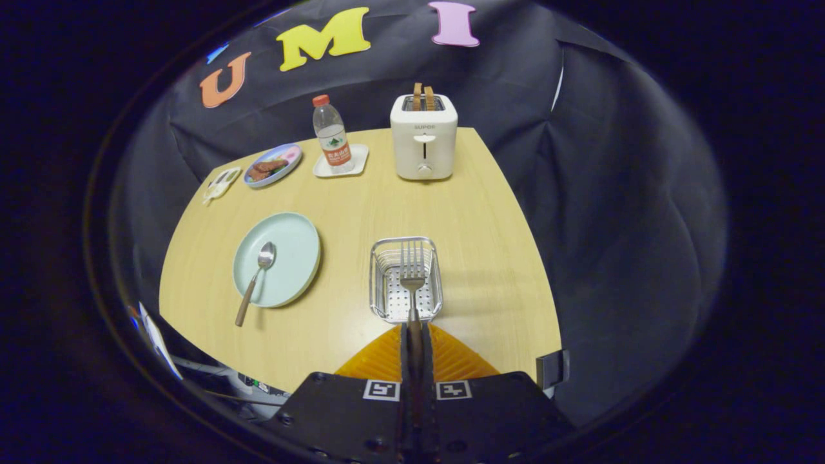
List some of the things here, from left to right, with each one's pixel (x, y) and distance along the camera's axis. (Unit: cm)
spoon with wooden handle: [266, 255]; 31.8 cm
plate with food: [274, 164]; 46.5 cm
light green plate: [296, 240]; 34.5 cm
plastic water bottle: [328, 124]; 32.9 cm
white square tray: [359, 153]; 50.3 cm
metal wire basket: [389, 301]; 27.8 cm
white toaster: [424, 141]; 31.9 cm

